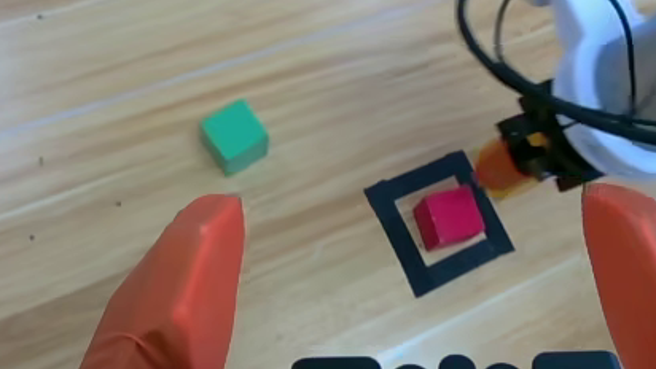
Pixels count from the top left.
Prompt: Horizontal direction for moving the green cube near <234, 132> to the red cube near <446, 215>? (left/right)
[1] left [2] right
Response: 2

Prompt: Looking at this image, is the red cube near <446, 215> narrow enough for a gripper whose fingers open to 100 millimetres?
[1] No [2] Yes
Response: 2

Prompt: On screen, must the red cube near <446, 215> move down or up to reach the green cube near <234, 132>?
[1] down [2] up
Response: 2

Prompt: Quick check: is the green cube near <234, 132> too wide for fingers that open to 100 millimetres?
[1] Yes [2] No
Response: 2

